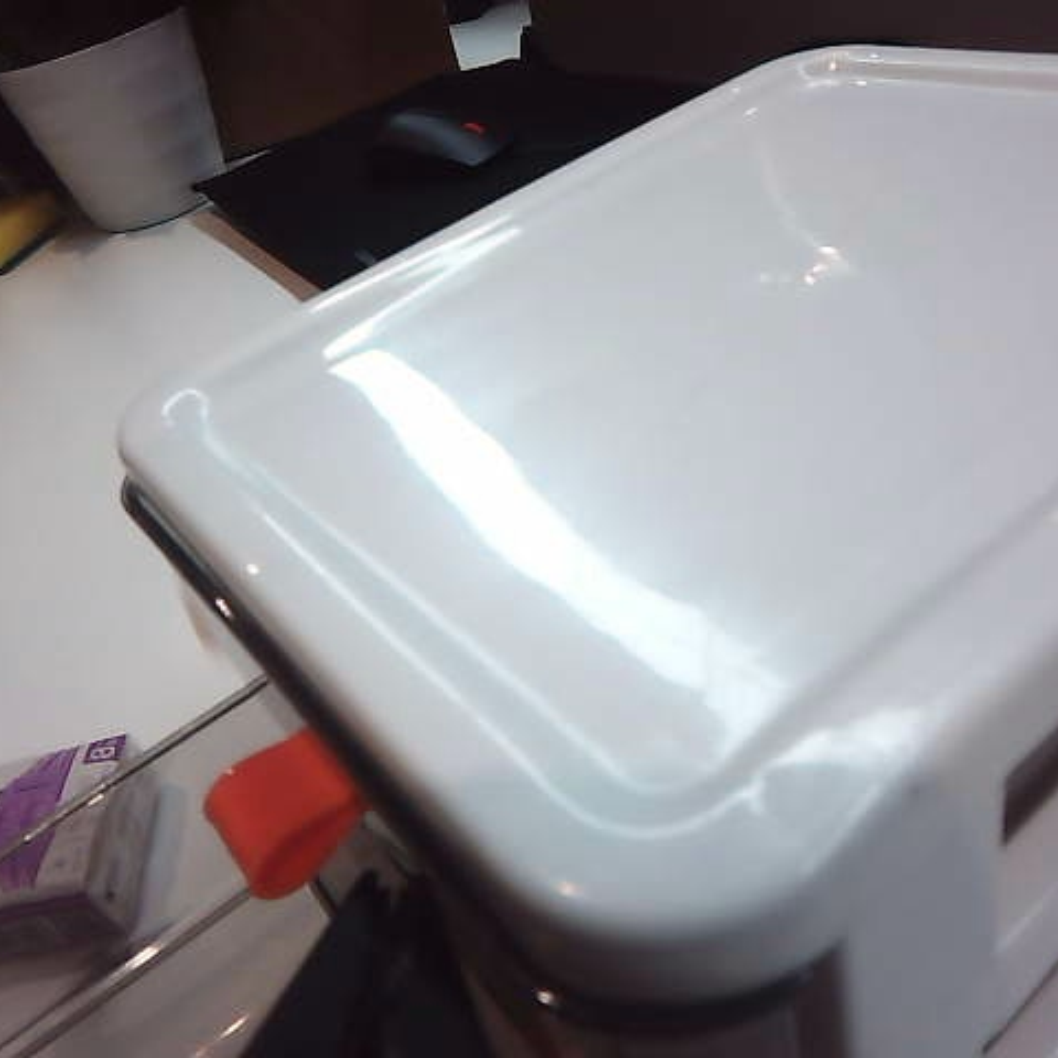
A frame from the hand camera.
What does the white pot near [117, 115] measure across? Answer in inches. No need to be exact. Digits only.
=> 5
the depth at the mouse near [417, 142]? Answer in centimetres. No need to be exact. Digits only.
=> 63
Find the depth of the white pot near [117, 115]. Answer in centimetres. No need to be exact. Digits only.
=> 75
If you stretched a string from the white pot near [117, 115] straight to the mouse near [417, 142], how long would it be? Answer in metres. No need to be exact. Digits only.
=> 0.27
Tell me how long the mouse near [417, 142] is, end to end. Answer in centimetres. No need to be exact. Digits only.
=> 9
